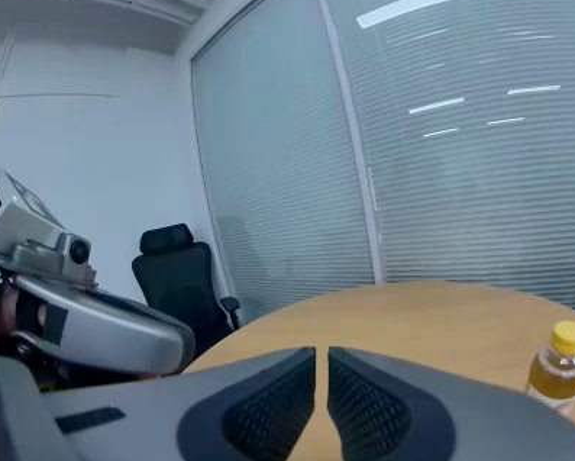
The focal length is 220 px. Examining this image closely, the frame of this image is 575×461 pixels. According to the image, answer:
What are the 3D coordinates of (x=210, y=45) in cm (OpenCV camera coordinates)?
(-55.6, -124.0, 123.6)

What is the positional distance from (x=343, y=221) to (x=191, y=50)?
166.7 centimetres

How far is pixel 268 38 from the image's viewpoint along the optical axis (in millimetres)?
949

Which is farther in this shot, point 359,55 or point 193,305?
point 193,305

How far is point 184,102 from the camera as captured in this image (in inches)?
57.32

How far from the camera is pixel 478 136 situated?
0.515m

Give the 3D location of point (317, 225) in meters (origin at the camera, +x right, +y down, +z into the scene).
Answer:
(0.134, -0.023, 0.963)

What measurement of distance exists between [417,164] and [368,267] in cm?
44.2

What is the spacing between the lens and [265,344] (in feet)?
1.809

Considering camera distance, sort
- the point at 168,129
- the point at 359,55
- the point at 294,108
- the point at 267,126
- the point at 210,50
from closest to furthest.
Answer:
the point at 359,55 < the point at 294,108 < the point at 267,126 < the point at 210,50 < the point at 168,129

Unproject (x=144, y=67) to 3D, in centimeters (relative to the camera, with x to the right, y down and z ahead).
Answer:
(-112.3, -122.4, 134.7)

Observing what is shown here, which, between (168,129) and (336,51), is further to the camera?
(168,129)

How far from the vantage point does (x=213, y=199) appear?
1.418 m

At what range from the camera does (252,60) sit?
1.034 metres

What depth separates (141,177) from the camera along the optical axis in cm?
136.6

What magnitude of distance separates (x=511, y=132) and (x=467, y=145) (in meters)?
0.157

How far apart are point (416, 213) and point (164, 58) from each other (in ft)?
6.983

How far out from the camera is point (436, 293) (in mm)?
579

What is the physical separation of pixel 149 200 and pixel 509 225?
6.178 ft

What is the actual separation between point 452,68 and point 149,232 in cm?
174.3

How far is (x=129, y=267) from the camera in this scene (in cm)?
127.8

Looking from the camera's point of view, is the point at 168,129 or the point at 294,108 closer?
the point at 294,108

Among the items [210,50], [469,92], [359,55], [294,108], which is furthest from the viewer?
[210,50]
